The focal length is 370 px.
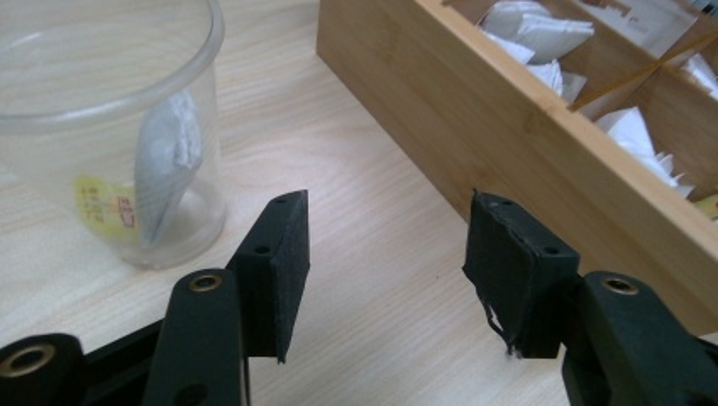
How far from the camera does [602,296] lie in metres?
0.06

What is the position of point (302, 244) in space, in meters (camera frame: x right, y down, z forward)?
(-0.015, 0.011, 0.098)

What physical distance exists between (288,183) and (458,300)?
98 mm

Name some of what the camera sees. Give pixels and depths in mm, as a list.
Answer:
- box wall [508,144]: 148 mm
- cup [109,127]: 77 mm

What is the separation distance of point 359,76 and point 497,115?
0.312 ft

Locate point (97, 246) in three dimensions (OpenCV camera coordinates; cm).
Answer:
(-11.0, 1.8, 15.3)

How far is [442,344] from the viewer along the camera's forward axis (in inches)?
6.04

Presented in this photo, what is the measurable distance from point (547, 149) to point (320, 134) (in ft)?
0.38

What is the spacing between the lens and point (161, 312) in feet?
0.47

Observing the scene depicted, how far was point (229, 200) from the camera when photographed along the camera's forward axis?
0.17 metres

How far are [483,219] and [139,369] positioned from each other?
8.0cm

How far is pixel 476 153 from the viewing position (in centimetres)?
16.3

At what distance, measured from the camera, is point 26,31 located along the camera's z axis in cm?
10.6

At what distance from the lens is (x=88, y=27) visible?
0.12m

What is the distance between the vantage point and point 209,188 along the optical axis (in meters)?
0.13

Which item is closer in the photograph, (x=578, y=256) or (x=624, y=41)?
(x=578, y=256)

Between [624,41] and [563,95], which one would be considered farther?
[563,95]

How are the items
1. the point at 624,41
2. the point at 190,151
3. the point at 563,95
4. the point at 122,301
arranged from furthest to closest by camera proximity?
the point at 563,95 → the point at 624,41 → the point at 122,301 → the point at 190,151
